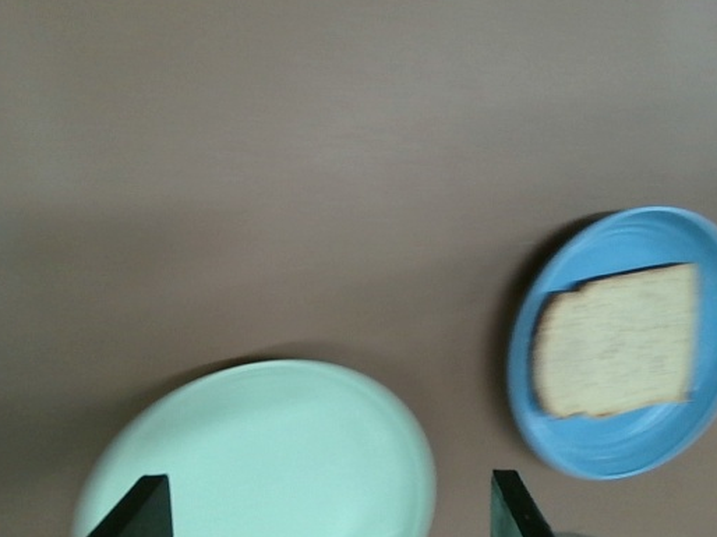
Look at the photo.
The pale green plate at (297, 463) is at a depth of 33.3 cm.
From the end effector fingertips to the tan bread slice it is 28.0 cm.
The left-right offset of the blue plate at (632, 442) with respect to the end effector is 20.7 cm to the right.
